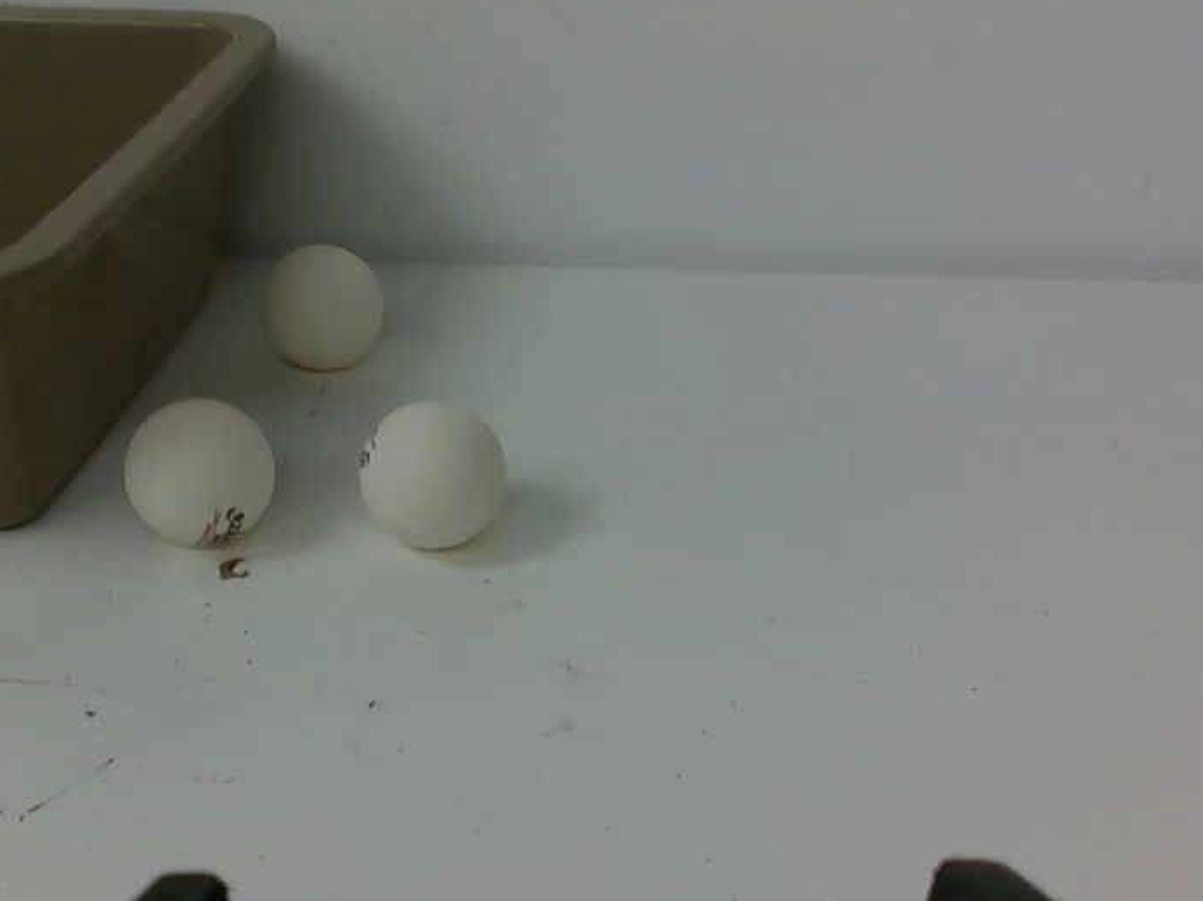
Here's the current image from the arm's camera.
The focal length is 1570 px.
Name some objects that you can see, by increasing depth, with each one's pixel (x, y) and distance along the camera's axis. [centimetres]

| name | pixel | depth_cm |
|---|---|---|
| white ball | [434, 475] | 41.5 |
| white ball | [201, 473] | 41.8 |
| white ball | [323, 304] | 50.4 |

